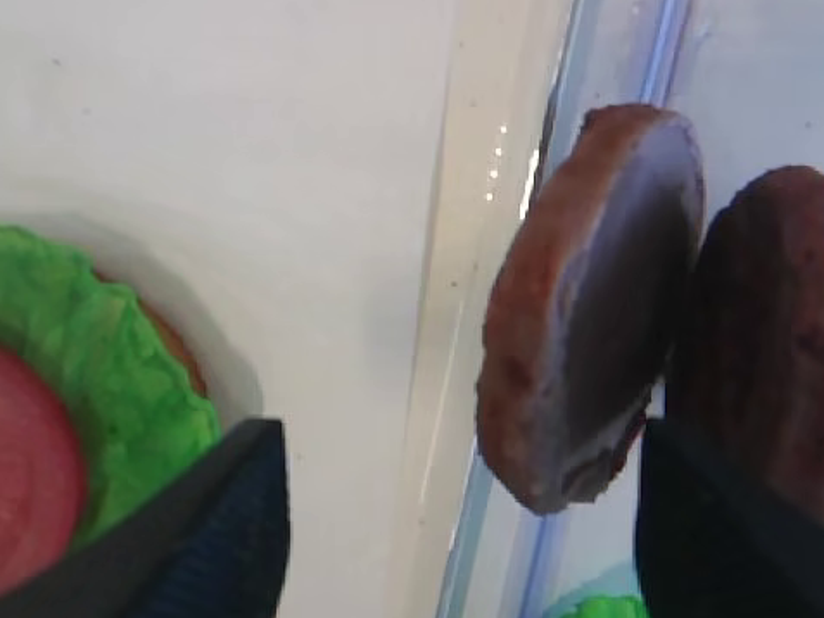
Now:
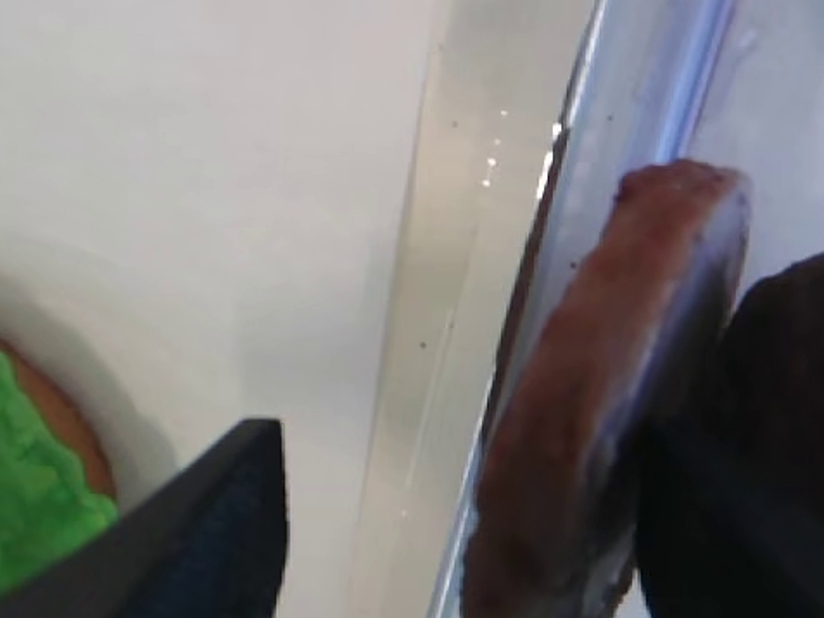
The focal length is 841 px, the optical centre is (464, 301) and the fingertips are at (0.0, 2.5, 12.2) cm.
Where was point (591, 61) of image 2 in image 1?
[576, 50]
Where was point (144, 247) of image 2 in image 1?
[235, 210]
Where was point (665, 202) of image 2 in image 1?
[613, 125]
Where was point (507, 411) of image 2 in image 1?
[502, 270]
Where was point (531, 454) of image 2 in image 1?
[518, 294]
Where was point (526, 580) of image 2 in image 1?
[518, 386]
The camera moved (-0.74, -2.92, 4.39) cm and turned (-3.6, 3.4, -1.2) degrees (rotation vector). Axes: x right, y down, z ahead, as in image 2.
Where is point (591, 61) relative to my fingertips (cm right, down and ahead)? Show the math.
In image 1: (576, 50)
Lens distortion: small
With the camera's turn undone = (576, 50) rotated by (3.6, -3.4, 1.2) degrees = (533, -5)
Shift in y = -5 - 61 = -66 px
Pixels from centre = -5 - 301 = -306 px
Depth = (focal length * move down - pixels from centre * move ahead) / shift = (841 * (-2.92) - (-306) * 4.39) / (-66) = (-2455.72 - (-1343.34)) / (-66) = -1112.38 / (-66) = 16.9 cm
Right of the camera = (x - centre x) * depth / focal length = (591 - 464) * 16.9 / 841 = 2.6 cm
Down from the camera = (y - centre y) * depth / focal length = (61 - 301) * 16.9 / 841 = -4.8 cm
Offset = (right, down, depth) - fingertips = (2.6, -4.8, 16.9) - (0.0, 2.5, 12.2) = (2.6, -7.3, 4.7) cm
Between the fingers? no
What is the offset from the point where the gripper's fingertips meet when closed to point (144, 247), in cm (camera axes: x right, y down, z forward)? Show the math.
In image 1: (235, 210)
Lens distortion: small
With the camera's turn undone = (235, 210) rotated by (3.6, -3.4, 1.2) degrees = (181, 148)
Shift in y = 148 - 247 = -99 px
Pixels from centre = 148 - 301 = -153 px
Depth = (focal length * move down - pixels from centre * move ahead) / shift = (841 * (-2.92) - (-153) * 4.39) / (-99) = (-2455.72 - (-671.67)) / (-99) = -1784.05 / (-99) = 18.0 cm
Right of the camera = (x - centre x) * depth / focal length = (144 - 464) * 18.0 / 841 = -6.8 cm
Down from the camera = (y - centre y) * depth / focal length = (247 - 301) * 18.0 / 841 = -1.2 cm
Offset = (right, down, depth) - fingertips = (-6.8, -1.2, 18.0) - (0.0, 2.5, 12.2) = (-6.8, -3.7, 5.8) cm
Between the fingers? no
